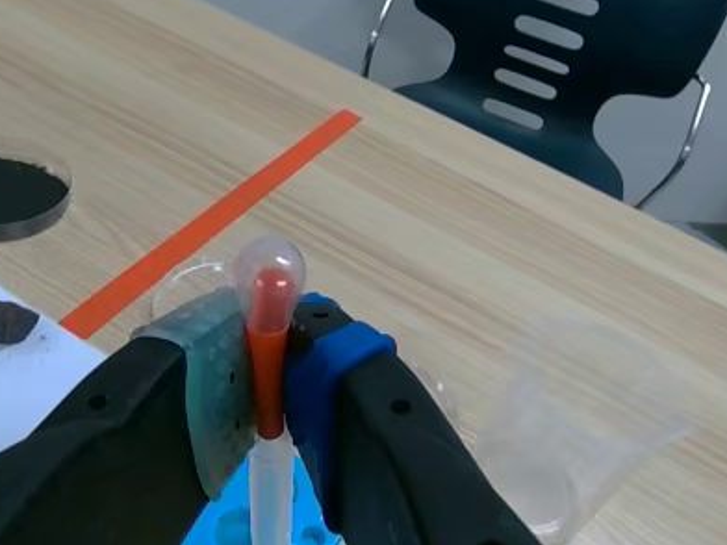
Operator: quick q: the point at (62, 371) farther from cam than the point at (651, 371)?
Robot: No.
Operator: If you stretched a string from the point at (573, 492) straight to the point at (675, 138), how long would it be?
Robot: 140.9cm.
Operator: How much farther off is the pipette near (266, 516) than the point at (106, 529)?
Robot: 4.6cm.
